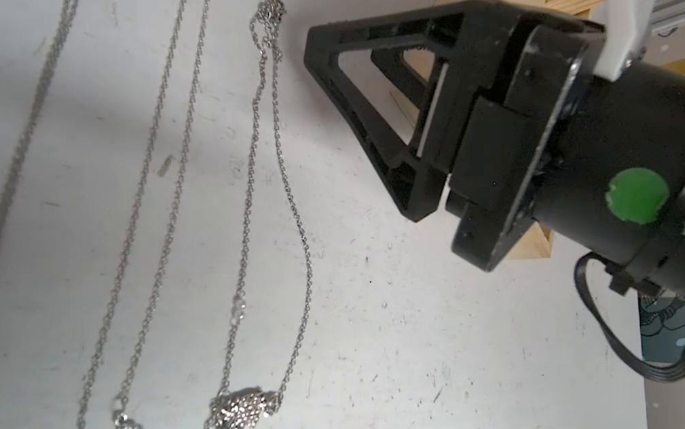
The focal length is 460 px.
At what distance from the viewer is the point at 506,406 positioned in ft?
1.039

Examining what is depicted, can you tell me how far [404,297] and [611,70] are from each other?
0.488 ft

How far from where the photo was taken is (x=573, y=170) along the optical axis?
13.3 cm

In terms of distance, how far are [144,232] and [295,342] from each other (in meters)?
0.075

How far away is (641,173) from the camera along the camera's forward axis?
0.124 metres

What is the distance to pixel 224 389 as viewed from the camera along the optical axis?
16.6 cm

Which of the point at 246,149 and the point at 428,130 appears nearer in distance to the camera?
the point at 428,130

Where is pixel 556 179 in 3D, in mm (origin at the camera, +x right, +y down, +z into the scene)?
(65, -10, 137)

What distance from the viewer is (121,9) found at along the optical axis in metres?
0.154

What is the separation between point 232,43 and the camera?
184mm

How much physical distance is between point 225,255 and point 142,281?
0.101ft

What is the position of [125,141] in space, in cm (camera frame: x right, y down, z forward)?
(-7.0, -2.2, 15.1)

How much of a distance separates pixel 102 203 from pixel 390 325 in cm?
14.7

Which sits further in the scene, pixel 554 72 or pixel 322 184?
pixel 322 184

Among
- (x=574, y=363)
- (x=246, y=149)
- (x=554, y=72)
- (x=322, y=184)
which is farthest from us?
(x=574, y=363)

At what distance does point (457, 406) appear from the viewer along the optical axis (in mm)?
273

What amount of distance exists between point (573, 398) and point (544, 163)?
35.7cm

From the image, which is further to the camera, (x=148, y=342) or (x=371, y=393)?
(x=371, y=393)

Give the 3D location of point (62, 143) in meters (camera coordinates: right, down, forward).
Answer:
(-0.082, -0.020, 0.138)

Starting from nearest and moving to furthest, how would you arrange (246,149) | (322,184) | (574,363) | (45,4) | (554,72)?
(554,72), (45,4), (246,149), (322,184), (574,363)

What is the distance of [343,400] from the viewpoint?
0.678ft

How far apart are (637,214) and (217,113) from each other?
145 millimetres

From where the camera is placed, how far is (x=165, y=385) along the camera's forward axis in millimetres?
151
